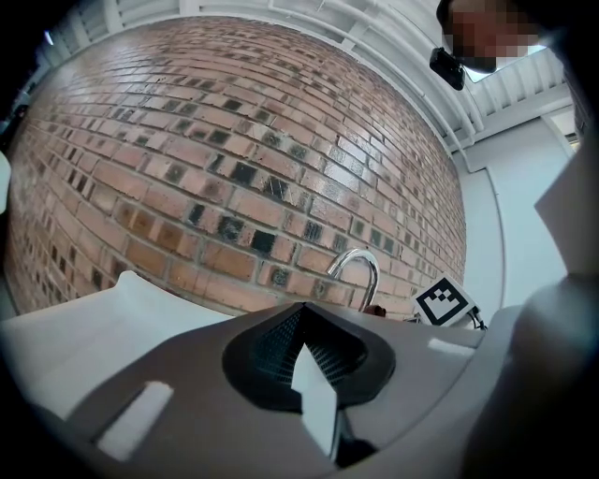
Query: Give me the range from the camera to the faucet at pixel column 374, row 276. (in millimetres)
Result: About 285 millimetres
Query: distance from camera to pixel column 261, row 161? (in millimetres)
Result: About 297 millimetres
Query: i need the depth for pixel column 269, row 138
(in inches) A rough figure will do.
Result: About 12 inches
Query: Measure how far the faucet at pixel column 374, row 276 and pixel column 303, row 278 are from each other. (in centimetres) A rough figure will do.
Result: About 16 centimetres
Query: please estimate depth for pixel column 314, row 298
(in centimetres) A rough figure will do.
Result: About 32 centimetres
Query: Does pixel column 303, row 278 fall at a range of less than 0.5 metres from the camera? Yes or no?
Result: Yes
